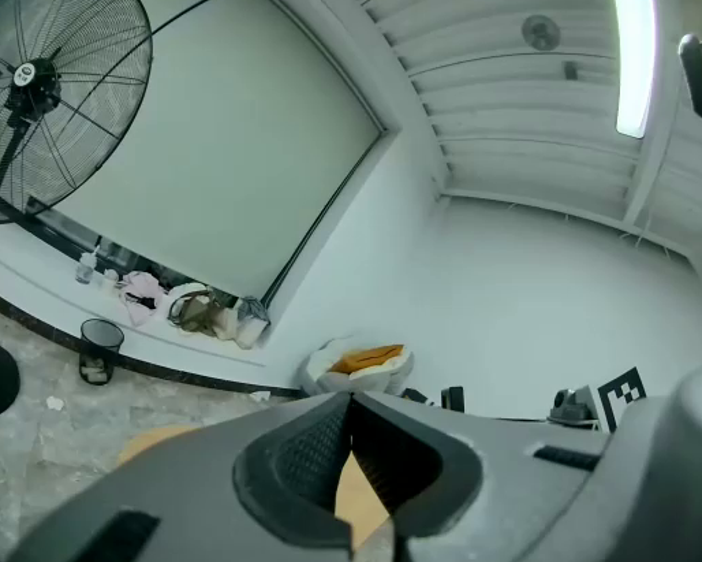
The surface at (x=327, y=365) appears at a camera distance of 4.8 ft.
The surface at (x=350, y=291) appears at a camera distance of 5.8 ft.
The surface at (x=224, y=257) appears at a camera distance of 4.1 ft.
The surface at (x=499, y=149) appears at a camera distance of 4.9 ft.
